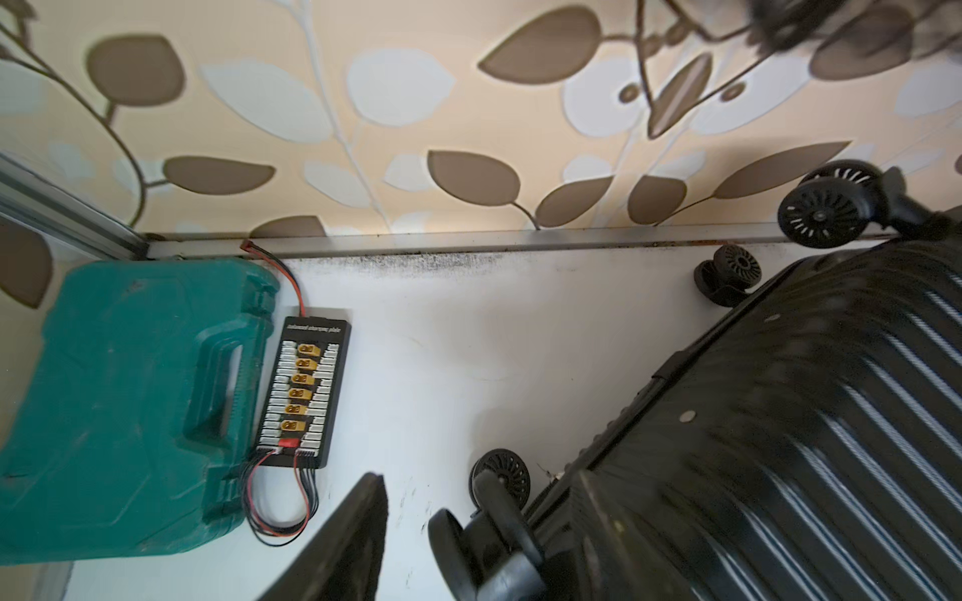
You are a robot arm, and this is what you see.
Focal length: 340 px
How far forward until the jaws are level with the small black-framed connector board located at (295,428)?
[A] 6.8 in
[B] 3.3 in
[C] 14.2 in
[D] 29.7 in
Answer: [A]
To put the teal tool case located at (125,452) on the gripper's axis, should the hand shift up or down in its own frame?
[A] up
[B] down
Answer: [B]
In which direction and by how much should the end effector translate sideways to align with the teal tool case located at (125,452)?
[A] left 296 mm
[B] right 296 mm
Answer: [A]
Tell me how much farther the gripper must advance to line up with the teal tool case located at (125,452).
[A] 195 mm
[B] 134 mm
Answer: [B]
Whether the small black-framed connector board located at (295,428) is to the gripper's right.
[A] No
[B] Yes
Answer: [A]
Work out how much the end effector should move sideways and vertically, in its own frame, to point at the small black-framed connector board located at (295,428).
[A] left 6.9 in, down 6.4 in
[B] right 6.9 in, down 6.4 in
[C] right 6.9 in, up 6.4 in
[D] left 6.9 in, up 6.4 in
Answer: [A]
